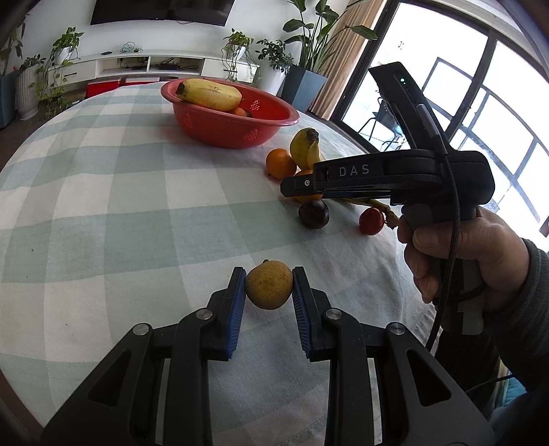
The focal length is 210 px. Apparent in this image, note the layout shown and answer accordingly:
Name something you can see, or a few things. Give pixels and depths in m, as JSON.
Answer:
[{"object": "pear", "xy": [269, 284], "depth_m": 0.107}]

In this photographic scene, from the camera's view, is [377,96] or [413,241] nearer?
[413,241]

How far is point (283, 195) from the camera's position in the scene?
0.690 feet

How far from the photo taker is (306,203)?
195mm

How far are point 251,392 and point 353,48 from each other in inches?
110.92

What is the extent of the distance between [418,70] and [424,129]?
3533 mm

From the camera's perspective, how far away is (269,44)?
1.543 m

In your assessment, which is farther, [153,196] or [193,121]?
[193,121]

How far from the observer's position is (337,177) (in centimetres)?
13.1

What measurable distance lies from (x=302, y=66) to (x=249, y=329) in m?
2.371

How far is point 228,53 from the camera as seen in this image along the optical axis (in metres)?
1.404

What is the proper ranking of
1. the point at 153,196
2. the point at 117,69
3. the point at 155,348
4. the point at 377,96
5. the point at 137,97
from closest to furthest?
the point at 155,348, the point at 153,196, the point at 137,97, the point at 117,69, the point at 377,96

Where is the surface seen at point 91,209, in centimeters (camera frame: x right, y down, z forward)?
(-14.4, -0.9, 12.9)

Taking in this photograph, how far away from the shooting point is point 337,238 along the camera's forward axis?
205 millimetres

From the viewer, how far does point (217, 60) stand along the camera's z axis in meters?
1.411

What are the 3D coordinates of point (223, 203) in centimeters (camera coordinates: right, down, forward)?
(-4.0, -1.5, 18.6)

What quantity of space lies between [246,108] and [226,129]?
15.0 centimetres

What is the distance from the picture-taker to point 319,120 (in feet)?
7.626
